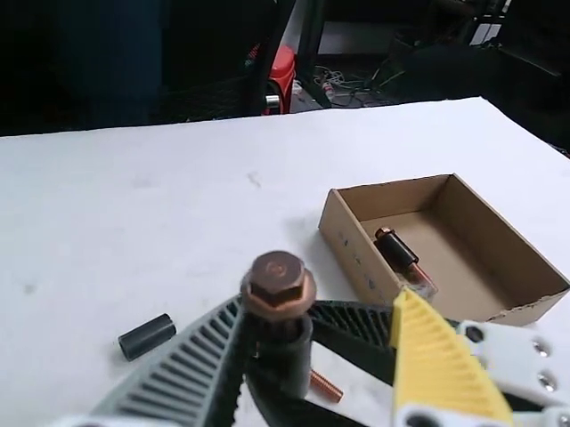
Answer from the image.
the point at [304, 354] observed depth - 13.2 cm.
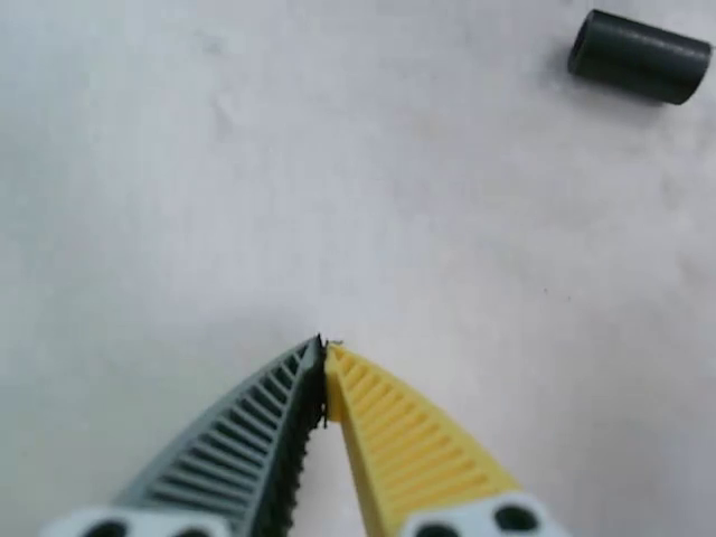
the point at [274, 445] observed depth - 9.1 cm.
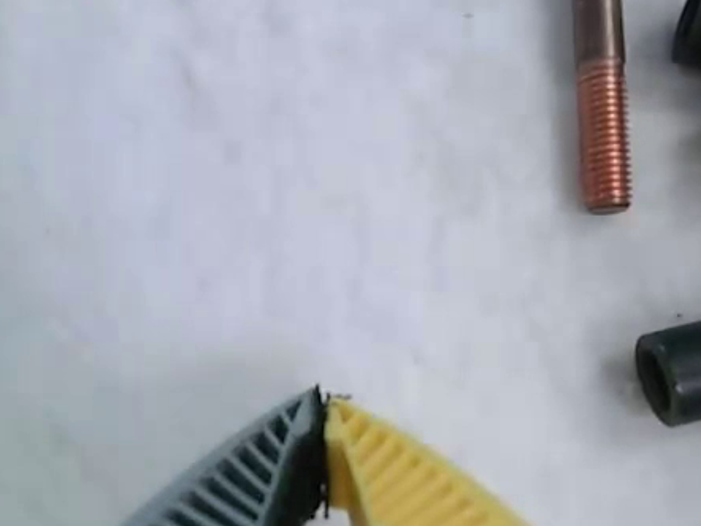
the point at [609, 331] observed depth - 14.0 cm.
